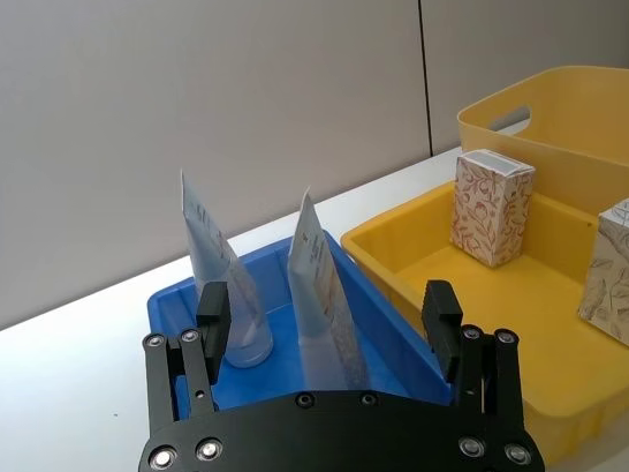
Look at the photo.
Say which is nearer to the lens: the spot at pixel <360, 262> or the spot at pixel <623, 392>.
the spot at pixel <623, 392>
From the spot at pixel <324, 225>, how far is the spot at pixel <15, 177>?
roughly 13.0 inches
Who is nearer to the camera, the spot at pixel <501, 179> or the spot at pixel <324, 225>?
the spot at pixel <501, 179>
What's the depth of the spot at pixel <19, 83> in this frame?
roughly 15.6 inches
So how far away from us is the spot at pixel <14, 43> in this picture?
roughly 15.0 inches
